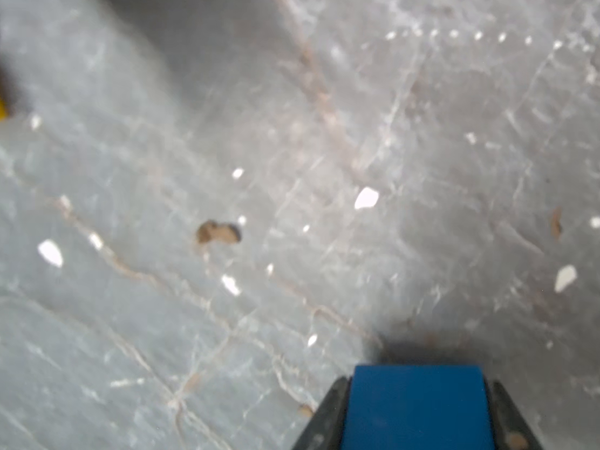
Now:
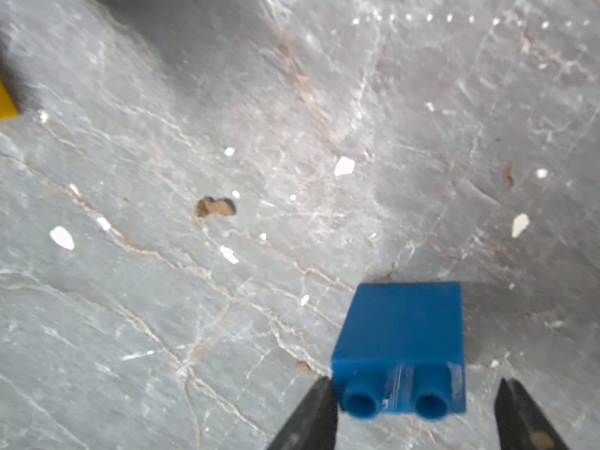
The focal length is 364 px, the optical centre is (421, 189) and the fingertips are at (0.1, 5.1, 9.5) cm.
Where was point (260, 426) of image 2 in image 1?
out of view
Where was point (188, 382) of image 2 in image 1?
[180, 415]
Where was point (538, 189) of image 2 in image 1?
[591, 240]
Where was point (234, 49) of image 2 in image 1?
[249, 59]
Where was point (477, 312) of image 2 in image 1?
[507, 370]
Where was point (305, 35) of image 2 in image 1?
[331, 48]
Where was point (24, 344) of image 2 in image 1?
[7, 360]
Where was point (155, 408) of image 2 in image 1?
[143, 439]
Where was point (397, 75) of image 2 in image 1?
[435, 100]
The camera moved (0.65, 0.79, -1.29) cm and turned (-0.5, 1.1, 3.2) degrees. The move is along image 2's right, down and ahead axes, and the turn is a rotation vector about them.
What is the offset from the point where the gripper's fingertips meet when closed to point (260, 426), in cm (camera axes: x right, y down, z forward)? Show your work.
Match in image 1: out of view, so can't triangulate
Estimated depth ≈ 13.8 cm
Right of the camera ≈ -6.1 cm
Down from the camera ≈ 8.4 cm
Offset = (right, down, depth) - fingertips = (-6.1, 8.4, 13.8) - (0.1, 5.1, 9.5) = (-6.2, 3.3, 4.3) cm
Between the fingers? no
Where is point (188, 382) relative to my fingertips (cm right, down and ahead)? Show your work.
Match in image 1: (180, 415)
Lens distortion: small
Corrected for the turn = (180, 415) rotated by (0.5, -1.1, -3.2) degrees = (184, 427)
Parallax in y = 427 - 382 = 45 px
Pixels from centre = 427 - 189 = 238 px
Depth = (focal length · move down - pixels from centre · move ahead) / parallax = (364 · 0.79 - 238 · (-1.29)) / 45 = (287.56 - (-307.02)) / 45 = 594.58 / 45 = 13.2 cm
Right of the camera ≈ -8.5 cm
Down from the camera ≈ 6.5 cm
Offset = (right, down, depth) - fingertips = (-8.5, 6.5, 13.2) - (0.1, 5.1, 9.5) = (-8.6, 1.4, 3.7) cm
Between the fingers? no
